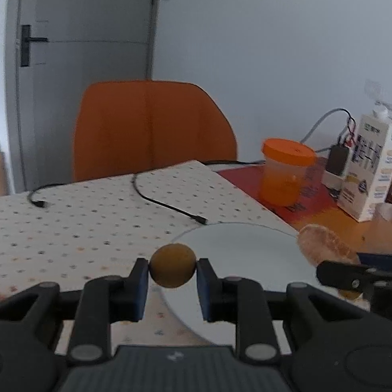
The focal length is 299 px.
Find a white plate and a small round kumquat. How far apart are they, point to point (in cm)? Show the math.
White plate: pixel (237, 247), depth ≈ 36.9 cm
Small round kumquat: pixel (173, 265), depth ≈ 14.2 cm
Gap in the image plane ≈ 8.6 cm
Depth gap = 36.9 - 14.2 = 22.7 cm
Straight-line distance = √(gap in the image plane² + depth gap²) = √(8.6² + 22.7²) = 24.3 cm
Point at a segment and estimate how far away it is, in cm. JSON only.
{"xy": [325, 244], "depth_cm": 20.3}
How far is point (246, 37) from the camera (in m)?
1.057
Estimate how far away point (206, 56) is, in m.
1.297
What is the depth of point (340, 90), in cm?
78.2
